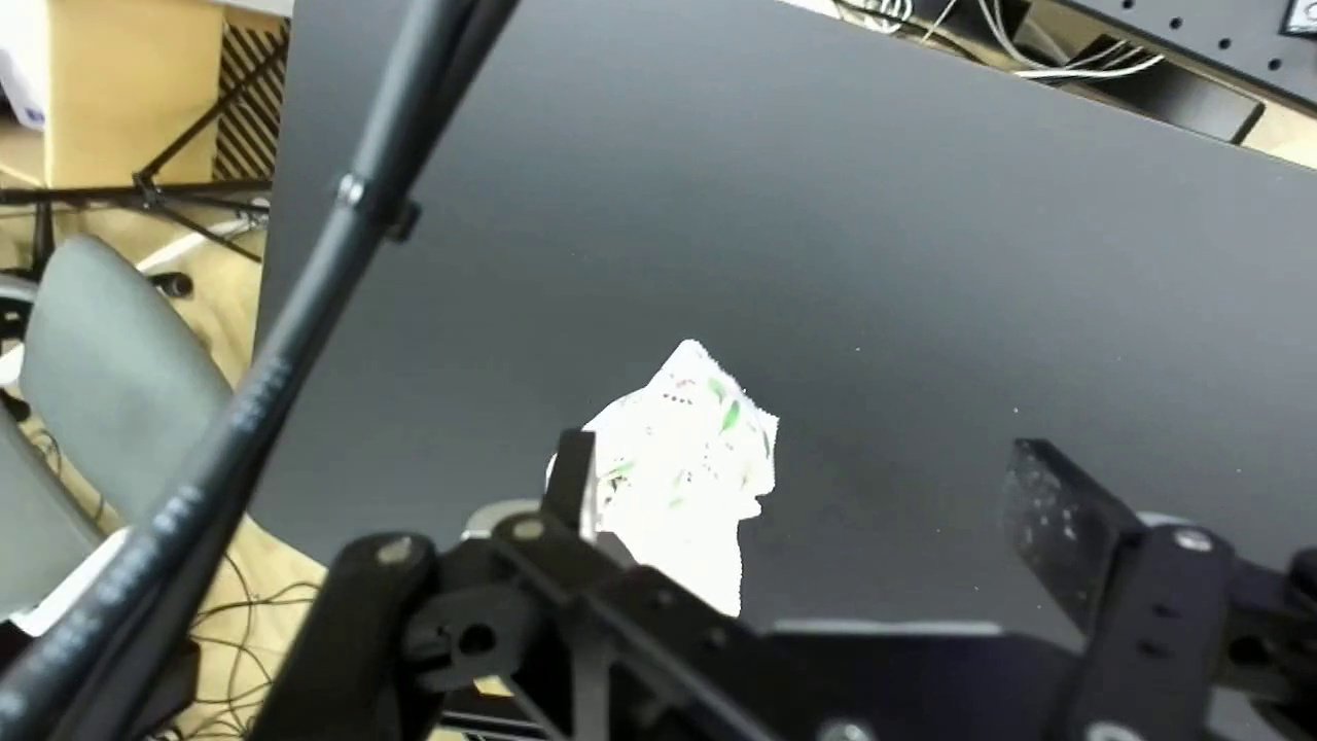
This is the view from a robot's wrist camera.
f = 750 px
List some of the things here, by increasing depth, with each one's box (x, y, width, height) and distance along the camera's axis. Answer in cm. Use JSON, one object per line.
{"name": "white patterned cloth", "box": [582, 340, 196, 275], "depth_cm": 38.4}
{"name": "black tripod", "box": [0, 37, 288, 259], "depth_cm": 136.8}
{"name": "gray chair", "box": [0, 236, 230, 383], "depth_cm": 142.0}

